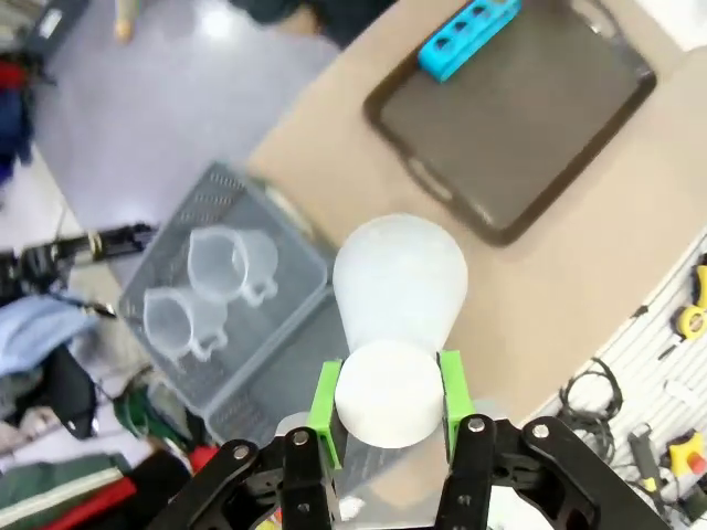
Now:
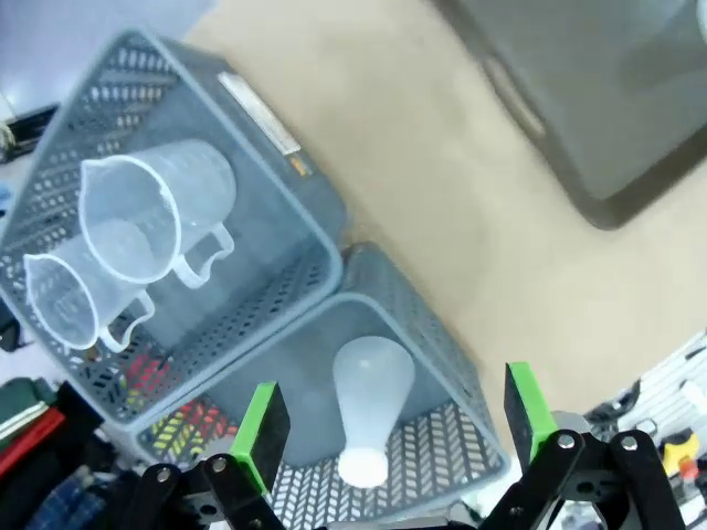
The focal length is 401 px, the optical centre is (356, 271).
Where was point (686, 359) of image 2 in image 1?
[659, 360]
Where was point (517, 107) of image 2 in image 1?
[433, 184]
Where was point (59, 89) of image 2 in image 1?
[128, 212]
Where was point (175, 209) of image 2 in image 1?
[245, 257]
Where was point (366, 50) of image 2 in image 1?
[343, 168]
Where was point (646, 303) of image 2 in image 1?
[567, 298]
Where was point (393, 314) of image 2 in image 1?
hidden
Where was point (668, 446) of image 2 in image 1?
[673, 448]
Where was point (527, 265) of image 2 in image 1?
hidden
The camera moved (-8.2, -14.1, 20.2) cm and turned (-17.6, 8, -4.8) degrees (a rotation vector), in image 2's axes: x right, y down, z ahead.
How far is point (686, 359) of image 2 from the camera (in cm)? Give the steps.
Match in image 1: (659, 360)
Lens distortion: too large to triangulate
Estimated depth ≈ 52.5 cm
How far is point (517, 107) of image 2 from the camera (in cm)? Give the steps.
Match in image 1: (433, 184)
Lens distortion: too large to triangulate
Estimated depth ≈ 29.7 cm
